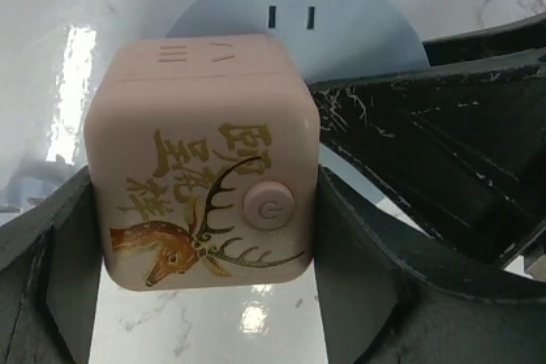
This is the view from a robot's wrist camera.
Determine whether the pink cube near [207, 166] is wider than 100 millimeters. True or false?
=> False.
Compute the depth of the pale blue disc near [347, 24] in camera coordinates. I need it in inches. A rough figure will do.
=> It's roughly 7 inches from the lens.
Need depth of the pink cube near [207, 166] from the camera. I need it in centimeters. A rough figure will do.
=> Maybe 12 centimeters.
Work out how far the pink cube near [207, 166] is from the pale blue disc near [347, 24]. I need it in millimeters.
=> 80 millimeters
